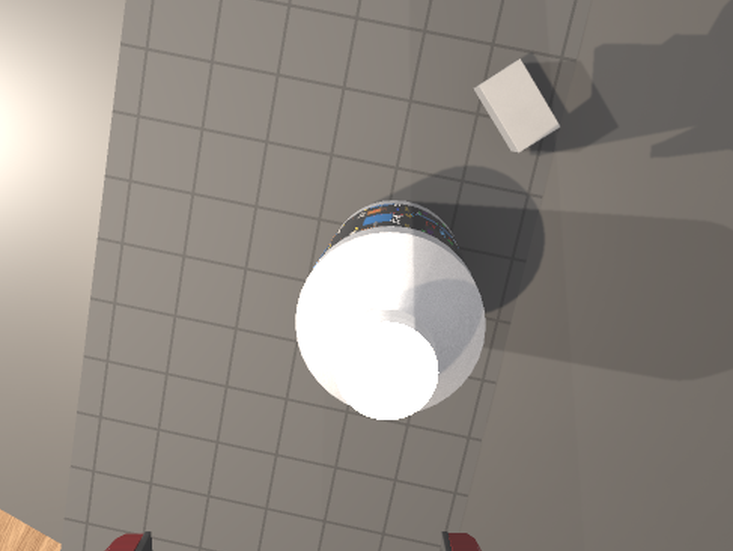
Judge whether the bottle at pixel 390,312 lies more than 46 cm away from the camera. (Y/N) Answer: N
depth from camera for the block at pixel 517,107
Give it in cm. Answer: 28.5
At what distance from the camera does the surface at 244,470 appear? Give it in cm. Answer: 35.9
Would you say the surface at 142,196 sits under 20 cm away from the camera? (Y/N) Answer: N
